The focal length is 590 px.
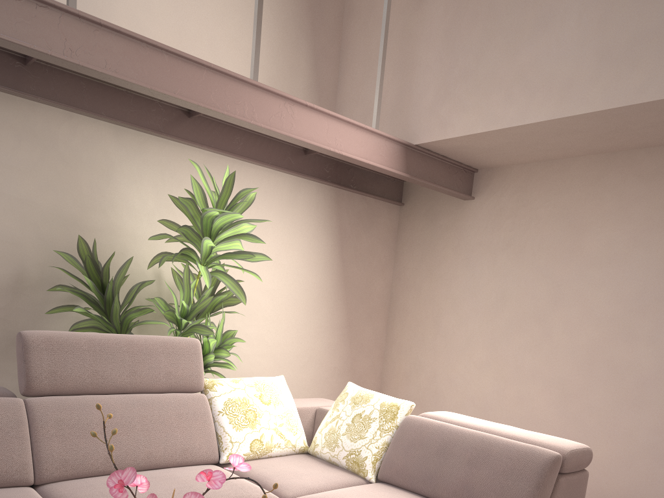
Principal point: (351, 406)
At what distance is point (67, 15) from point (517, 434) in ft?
8.24

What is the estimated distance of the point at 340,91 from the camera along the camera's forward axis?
168 inches

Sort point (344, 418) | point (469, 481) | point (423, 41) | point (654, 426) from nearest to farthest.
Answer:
1. point (469, 481)
2. point (344, 418)
3. point (654, 426)
4. point (423, 41)

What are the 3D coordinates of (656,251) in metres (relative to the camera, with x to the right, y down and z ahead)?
(1.74, -0.88, 3.36)

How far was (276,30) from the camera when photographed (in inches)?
152

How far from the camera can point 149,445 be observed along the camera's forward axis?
2.52 meters

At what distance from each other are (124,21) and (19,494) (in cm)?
270

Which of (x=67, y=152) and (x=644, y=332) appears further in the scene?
(x=644, y=332)

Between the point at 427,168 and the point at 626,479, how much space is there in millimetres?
2354

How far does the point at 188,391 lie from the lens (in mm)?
2782

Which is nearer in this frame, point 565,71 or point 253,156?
point 565,71

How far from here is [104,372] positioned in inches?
98.2

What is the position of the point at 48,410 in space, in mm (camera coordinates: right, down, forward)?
(-1192, 19, 2308)

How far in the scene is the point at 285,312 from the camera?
421 cm

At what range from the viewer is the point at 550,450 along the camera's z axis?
228 cm

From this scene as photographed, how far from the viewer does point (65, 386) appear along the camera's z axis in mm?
2391

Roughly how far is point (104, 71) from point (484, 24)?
7.03 feet

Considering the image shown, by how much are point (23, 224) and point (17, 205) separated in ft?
0.30

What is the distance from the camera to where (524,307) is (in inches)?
157

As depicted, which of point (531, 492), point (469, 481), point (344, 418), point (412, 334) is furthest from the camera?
point (412, 334)

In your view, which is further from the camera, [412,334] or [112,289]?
[412,334]

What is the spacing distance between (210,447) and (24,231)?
153 cm

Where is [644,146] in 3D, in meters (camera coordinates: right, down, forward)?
(1.67, -1.48, 3.37)
